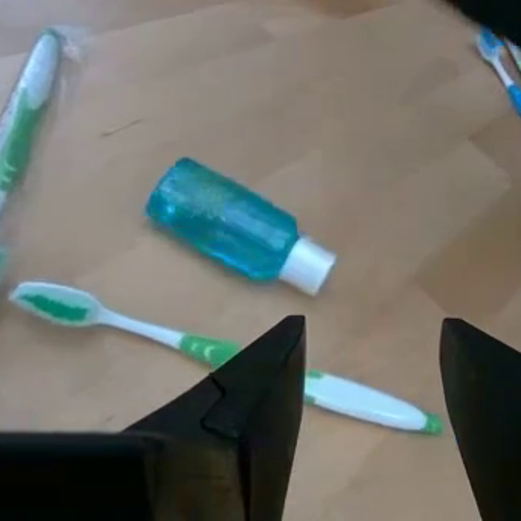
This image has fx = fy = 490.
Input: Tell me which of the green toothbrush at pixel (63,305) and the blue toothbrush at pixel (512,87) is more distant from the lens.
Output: The blue toothbrush is further away.
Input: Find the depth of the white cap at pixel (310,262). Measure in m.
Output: Its depth is about 0.22m.
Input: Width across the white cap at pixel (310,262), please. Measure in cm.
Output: I'd say 2cm.
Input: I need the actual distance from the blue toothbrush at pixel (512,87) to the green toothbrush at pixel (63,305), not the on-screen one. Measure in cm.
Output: ~37cm
